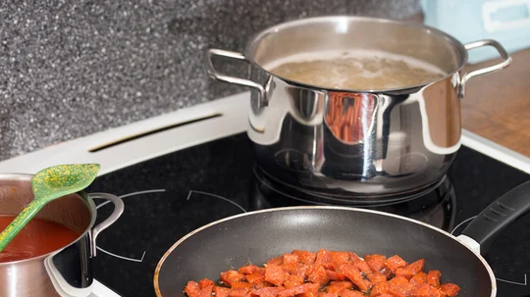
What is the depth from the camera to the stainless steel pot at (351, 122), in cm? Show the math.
Opposite edges: (207, 50), (501, 69)
True size across the line of sight ≈ 29.2 cm
Size in the image = √((501 − 207)² + (69 − 50)²) = 295 px
Focal length ≈ 1340 px
Distance from the camera = focal length × true size / size in the image = 1340 × 29.2 / 295 = 132.6 cm
